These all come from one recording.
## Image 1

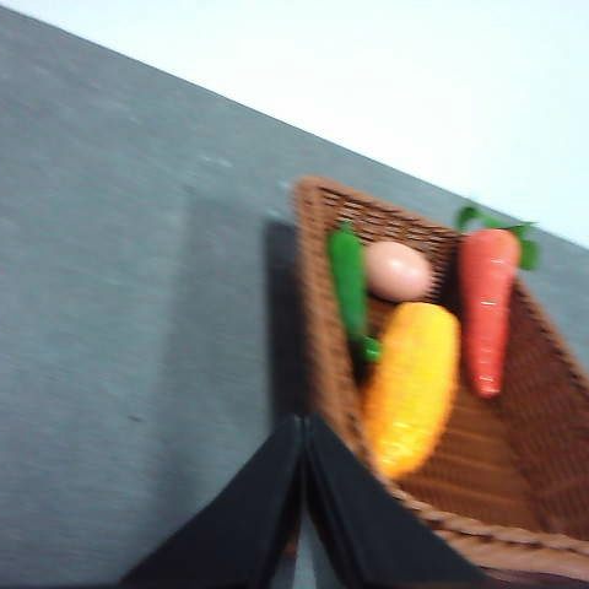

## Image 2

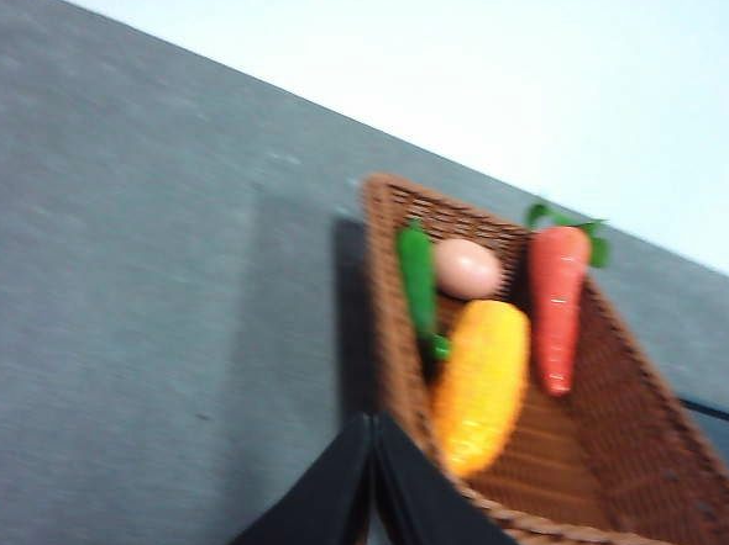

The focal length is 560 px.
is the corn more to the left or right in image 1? Right.
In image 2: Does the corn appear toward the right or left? Right.
